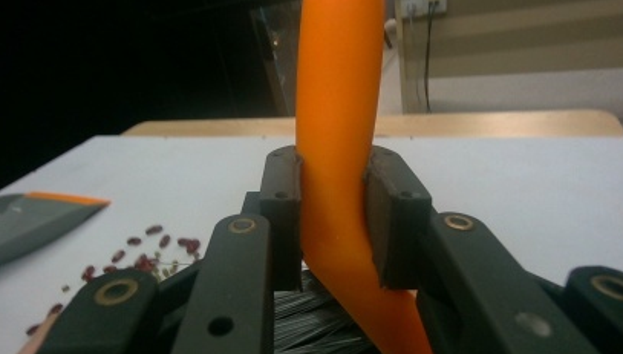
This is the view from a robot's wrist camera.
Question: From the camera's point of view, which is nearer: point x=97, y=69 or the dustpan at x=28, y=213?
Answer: The dustpan at x=28, y=213

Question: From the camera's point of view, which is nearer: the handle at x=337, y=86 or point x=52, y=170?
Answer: The handle at x=337, y=86

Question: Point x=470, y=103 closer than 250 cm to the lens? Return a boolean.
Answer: True

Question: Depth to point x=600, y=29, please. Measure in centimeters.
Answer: 113.6 cm

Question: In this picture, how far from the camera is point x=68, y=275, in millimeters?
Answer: 305 mm

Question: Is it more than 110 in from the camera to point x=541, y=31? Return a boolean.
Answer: False

